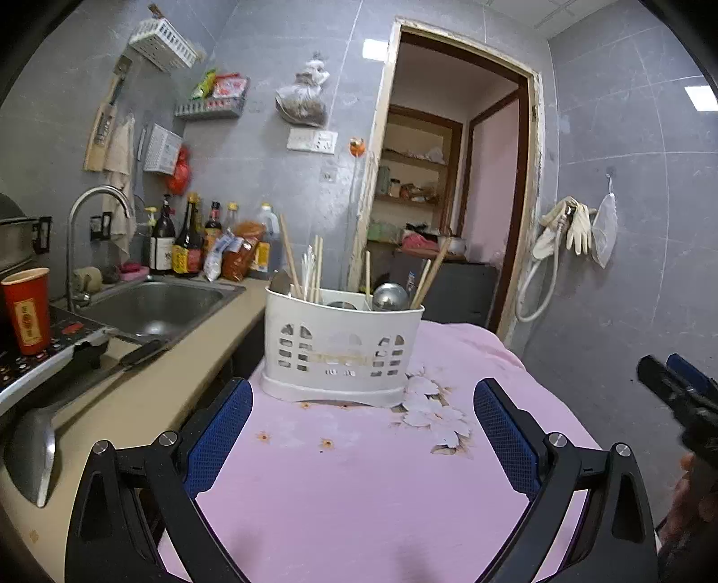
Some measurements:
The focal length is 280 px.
Seen from the camera, which is farther off, the metal ladle bowl seen at (x=389, y=297) or the sink seen at (x=153, y=305)?
sink
hey which is further back, the pink flowered tablecloth seen at (x=359, y=485) or the white plastic utensil caddy seen at (x=341, y=350)
white plastic utensil caddy
Tell me which of the counter seen at (x=135, y=404) and the doorway seen at (x=449, y=202) sits nearer to the lens.
counter
is the metal ladle bowl seen at (x=389, y=297) thinner than 30 millimeters across
Write 1 for yes and 0 for no.
0
